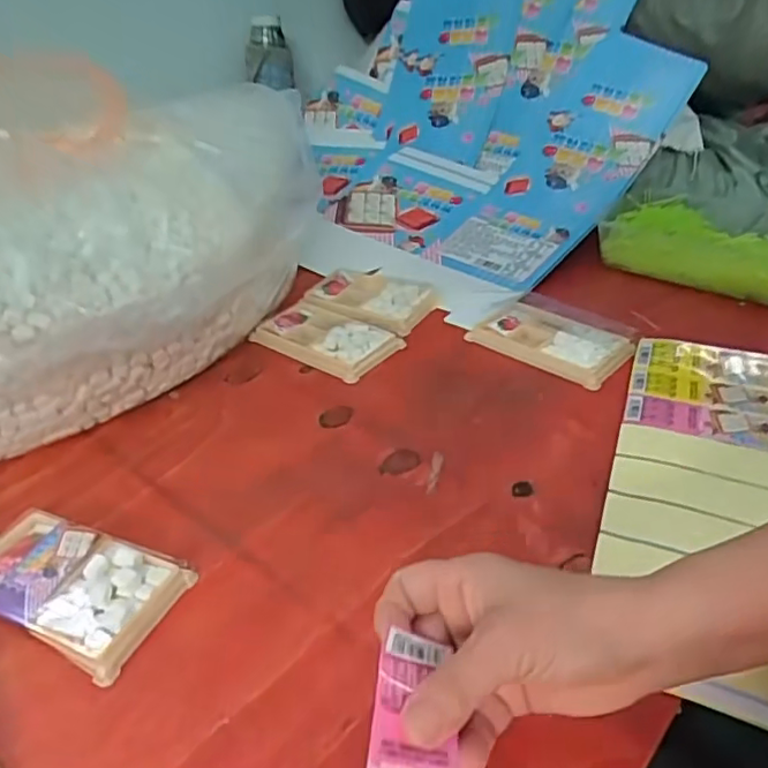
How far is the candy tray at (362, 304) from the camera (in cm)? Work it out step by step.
Endpoints: (324, 278), (428, 315)
Physical size ≈ 11.7 cm
Size in the image = √((428 − 324)² + (315 − 278)²) = 110 px
Focal length ≈ 650 px
Distance from the camera = focal length × physical size ÷ size in the image = 650 × 11.7 ÷ 110 = 69.1 cm
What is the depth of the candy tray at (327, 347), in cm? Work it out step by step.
Endpoints: (250, 336), (405, 344)
Physical size ≈ 15.1 cm
Size in the image = √((405 − 250)² + (344 − 336)²) = 155 px
Distance from the camera = focal length × physical size ÷ size in the image = 650 × 15.1 ÷ 155 = 63.3 cm
